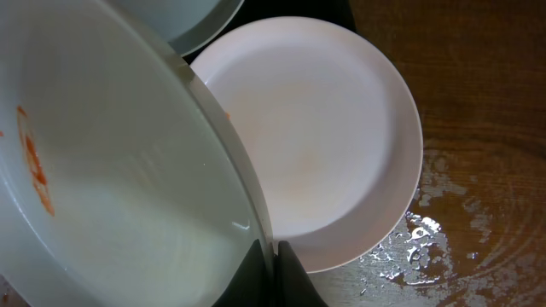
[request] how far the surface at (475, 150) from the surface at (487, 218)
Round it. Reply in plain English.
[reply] Between the surface at (475, 150) and the surface at (487, 218), the distance is 0.07 m.
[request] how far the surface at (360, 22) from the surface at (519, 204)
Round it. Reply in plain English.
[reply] Between the surface at (360, 22) and the surface at (519, 204), the distance is 0.21 m.
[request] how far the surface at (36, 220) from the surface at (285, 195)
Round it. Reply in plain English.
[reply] Between the surface at (36, 220) and the surface at (285, 195), the distance is 0.16 m.
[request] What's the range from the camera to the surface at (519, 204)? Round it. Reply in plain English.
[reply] The distance from the camera to the surface at (519, 204) is 0.24 m.
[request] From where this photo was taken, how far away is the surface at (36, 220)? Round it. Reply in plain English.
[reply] The distance from the camera to the surface at (36, 220) is 0.14 m.
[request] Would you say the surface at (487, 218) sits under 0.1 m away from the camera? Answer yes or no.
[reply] No.
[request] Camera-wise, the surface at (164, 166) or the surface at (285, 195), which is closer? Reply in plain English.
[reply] Between the surface at (285, 195) and the surface at (164, 166), the nearer to the camera turns out to be the surface at (164, 166).
